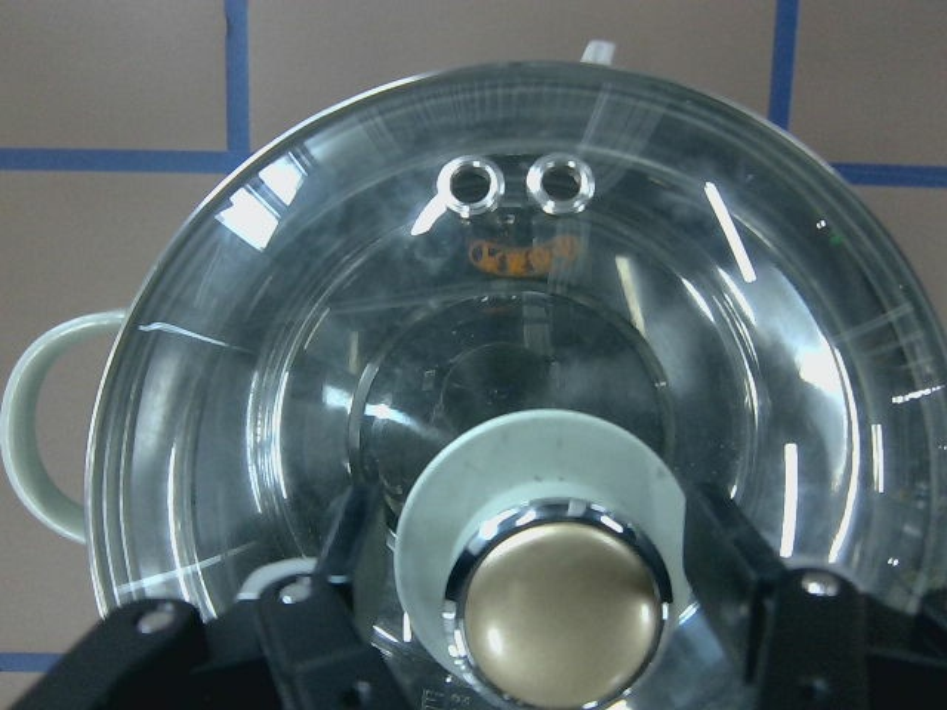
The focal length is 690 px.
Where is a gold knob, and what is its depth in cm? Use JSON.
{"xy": [560, 596], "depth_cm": 13.1}
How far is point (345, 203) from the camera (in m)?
0.192
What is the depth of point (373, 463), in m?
0.234
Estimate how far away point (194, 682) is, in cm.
9.8
